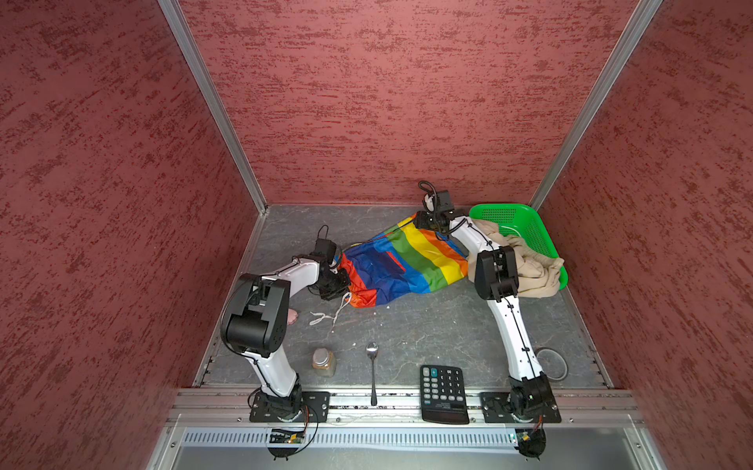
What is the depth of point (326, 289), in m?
0.84
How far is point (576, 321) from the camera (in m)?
0.95
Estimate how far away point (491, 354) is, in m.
0.85
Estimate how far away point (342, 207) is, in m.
1.24
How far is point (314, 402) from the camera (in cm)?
75.8
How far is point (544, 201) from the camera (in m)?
1.22
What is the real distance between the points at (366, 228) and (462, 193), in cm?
44.2
